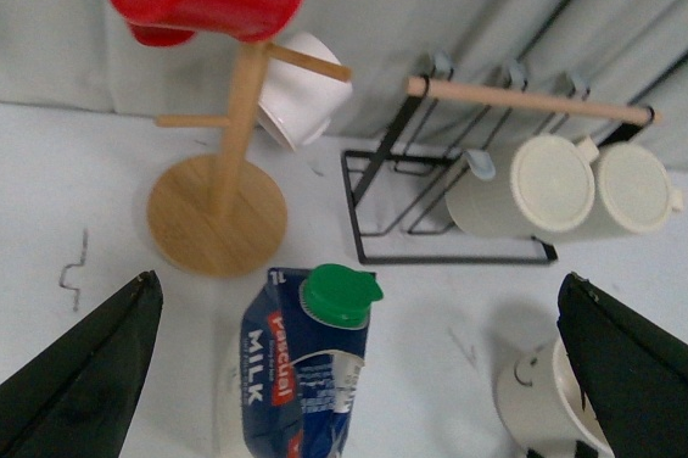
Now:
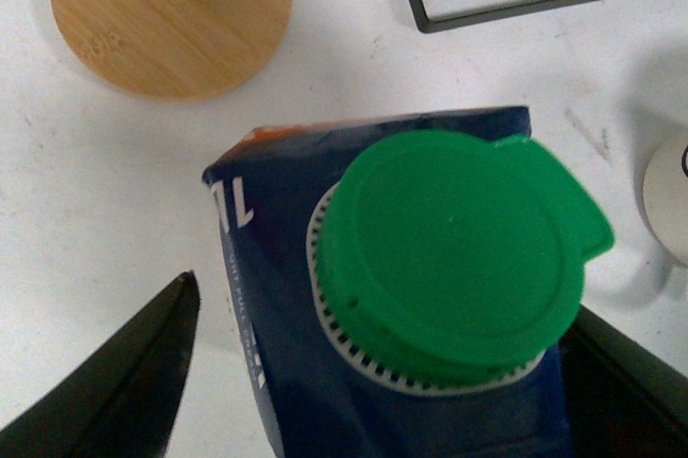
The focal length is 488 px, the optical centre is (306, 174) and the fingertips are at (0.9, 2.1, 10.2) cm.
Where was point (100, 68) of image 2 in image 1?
[165, 247]
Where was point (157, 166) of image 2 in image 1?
[184, 313]
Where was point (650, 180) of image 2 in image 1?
[500, 385]
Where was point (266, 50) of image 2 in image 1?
[265, 256]
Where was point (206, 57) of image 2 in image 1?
[229, 253]
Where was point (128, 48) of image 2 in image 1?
[184, 239]
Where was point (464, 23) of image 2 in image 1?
[388, 264]
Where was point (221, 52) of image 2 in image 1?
[238, 252]
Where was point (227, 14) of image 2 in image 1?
[246, 231]
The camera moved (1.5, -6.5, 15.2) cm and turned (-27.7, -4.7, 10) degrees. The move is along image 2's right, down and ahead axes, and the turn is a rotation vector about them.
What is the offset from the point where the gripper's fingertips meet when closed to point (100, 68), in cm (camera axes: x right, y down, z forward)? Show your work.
Same point in image 1: (165, 247)
Lens distortion: small
Without the rotation = (165, 247) rotated by (27.7, 4.7, -10) degrees = (198, 27)
Shift in x = 198 - 100 = 98 px
Pixels from centre = 198 - 306 = -108 px
Depth = (focal length * move right - pixels from centre * move ahead) / shift = (488 * 1.5 - (-108) * 15.2) / 98 = (732 - (-1641.6)) / 98 = 2373.6 / 98 = 24.2 cm
Right of the camera = (x - centre x) * depth / focal length = (100 - 306) * 24.2 / 488 = -10.2 cm
Down from the camera = (y - centre y) * depth / focal length = (68 - 174) * 24.2 / 488 = -5.3 cm
From the fingertips = (right, down, depth) - fingertips = (-10.2, -5.3, 24.2) - (0.9, 2.1, 10.2) = (-11.1, -7.4, 14.0) cm
If I closed now, would that point be between the fingertips? no
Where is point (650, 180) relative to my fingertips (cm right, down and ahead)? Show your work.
Same point in image 1: (500, 385)
Lens distortion: small
Without the rotation = (500, 385) rotated by (27.7, 4.7, -10) degrees = (546, 103)
Shift in x = 546 - 650 = -104 px
Pixels from centre = 546 - 306 = 240 px
Depth = (focal length * move right - pixels from centre * move ahead) / shift = (488 * 1.5 - 240 * 15.2) / (-104) = (732 - 3648) / (-104) = -2916 / (-104) = 28.0 cm
Right of the camera ≈ 20.0 cm
Down from the camera ≈ 0.4 cm
From the fingertips = (right, down, depth) - fingertips = (20.0, 0.4, 28.0) - (0.9, 2.1, 10.2) = (19.1, -1.7, 17.8) cm
If I closed now, would that point be between the fingertips? no
